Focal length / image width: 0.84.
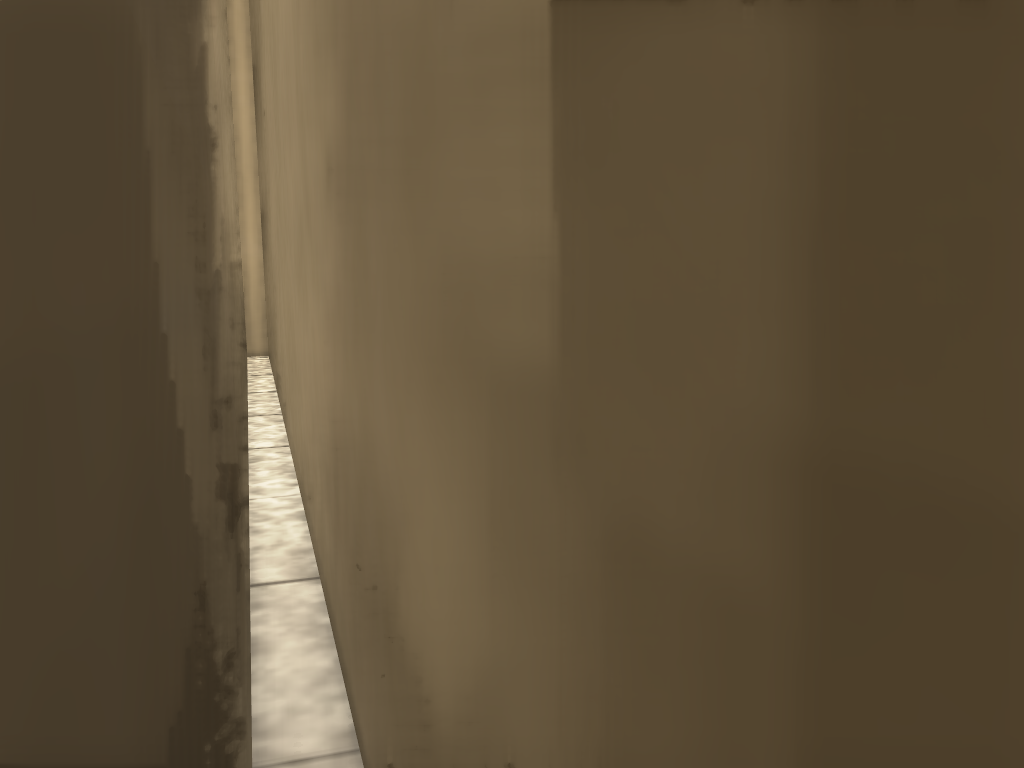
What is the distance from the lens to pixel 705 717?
164mm

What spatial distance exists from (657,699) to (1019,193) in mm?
129

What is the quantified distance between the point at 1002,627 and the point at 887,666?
0.022 m

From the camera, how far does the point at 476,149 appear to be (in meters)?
0.299

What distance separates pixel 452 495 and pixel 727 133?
249 millimetres

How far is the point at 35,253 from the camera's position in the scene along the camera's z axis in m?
0.092

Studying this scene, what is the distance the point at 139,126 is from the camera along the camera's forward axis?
0.640 ft

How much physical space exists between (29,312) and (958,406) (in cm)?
10.3

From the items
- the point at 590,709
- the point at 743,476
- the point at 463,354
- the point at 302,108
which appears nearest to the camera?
the point at 743,476

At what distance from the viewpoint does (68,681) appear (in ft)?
0.313

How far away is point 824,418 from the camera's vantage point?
125mm

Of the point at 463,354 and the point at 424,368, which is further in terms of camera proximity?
the point at 424,368

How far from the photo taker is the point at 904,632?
0.111m

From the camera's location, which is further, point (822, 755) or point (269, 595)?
point (269, 595)

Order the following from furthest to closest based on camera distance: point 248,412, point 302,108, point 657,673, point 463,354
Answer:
point 248,412 > point 302,108 > point 463,354 > point 657,673

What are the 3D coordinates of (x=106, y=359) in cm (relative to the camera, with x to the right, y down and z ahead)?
(-6.2, -0.4, 13.3)

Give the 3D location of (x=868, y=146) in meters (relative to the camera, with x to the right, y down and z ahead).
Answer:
(0.047, -0.031, 0.113)

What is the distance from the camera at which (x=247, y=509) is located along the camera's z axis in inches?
56.75

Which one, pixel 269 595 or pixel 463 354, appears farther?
pixel 269 595

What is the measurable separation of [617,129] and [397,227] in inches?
11.41

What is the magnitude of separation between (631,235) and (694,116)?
0.110 feet

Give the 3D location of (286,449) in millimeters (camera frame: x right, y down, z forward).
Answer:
(-565, 164, 2160)

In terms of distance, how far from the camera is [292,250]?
59.62 inches
